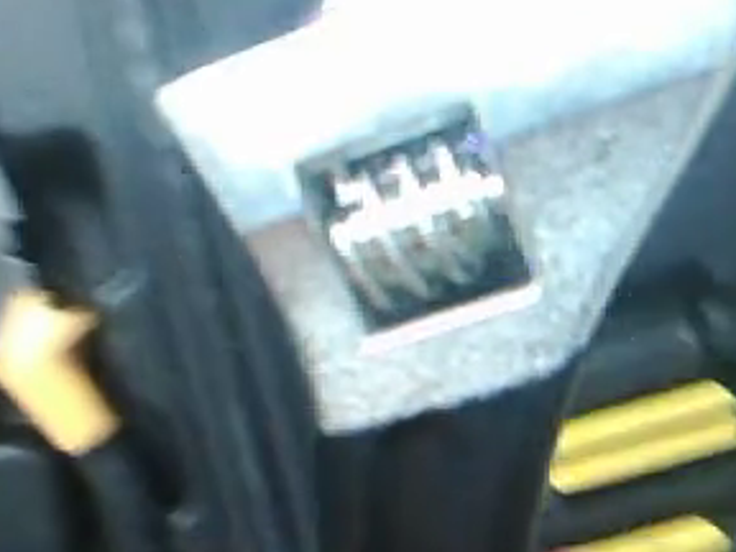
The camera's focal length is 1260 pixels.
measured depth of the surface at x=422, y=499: 109mm.
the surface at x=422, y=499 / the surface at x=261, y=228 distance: 27mm.
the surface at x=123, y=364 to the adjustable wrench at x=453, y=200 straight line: 149mm.
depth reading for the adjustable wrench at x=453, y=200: 107mm.
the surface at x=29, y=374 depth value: 241mm.
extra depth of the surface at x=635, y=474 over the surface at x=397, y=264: 136mm.
